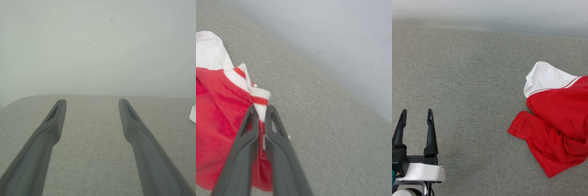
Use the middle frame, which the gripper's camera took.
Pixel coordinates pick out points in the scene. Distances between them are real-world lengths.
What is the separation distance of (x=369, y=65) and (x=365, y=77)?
4.2 cm

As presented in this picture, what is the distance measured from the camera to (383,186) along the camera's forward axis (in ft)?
1.105

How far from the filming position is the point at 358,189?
12.27 inches

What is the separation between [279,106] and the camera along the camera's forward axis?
12.74 inches

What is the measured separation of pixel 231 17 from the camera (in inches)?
16.03

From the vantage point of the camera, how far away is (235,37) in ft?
1.225

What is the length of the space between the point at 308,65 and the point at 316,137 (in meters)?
0.180

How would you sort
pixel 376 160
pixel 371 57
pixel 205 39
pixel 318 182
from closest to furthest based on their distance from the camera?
pixel 318 182 < pixel 205 39 < pixel 376 160 < pixel 371 57

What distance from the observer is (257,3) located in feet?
1.869

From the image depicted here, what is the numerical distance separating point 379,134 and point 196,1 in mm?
521

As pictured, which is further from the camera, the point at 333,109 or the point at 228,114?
the point at 333,109

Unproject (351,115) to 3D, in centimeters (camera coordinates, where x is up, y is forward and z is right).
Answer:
(-3.6, 38.7, 11.7)

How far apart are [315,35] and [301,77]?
0.740 feet

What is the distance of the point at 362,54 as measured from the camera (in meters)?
0.525

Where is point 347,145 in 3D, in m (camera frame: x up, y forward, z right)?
(-0.089, 0.344, 0.098)

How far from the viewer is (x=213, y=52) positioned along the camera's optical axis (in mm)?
315

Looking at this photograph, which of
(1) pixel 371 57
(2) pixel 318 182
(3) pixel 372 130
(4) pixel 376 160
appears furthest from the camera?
(1) pixel 371 57

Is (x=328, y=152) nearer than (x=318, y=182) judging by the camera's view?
No

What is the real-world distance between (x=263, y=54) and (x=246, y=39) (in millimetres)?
57

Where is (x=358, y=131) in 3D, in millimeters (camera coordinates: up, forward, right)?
(-67, 372, 126)

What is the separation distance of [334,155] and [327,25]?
36.3 centimetres

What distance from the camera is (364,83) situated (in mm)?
582

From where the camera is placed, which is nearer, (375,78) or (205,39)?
(205,39)
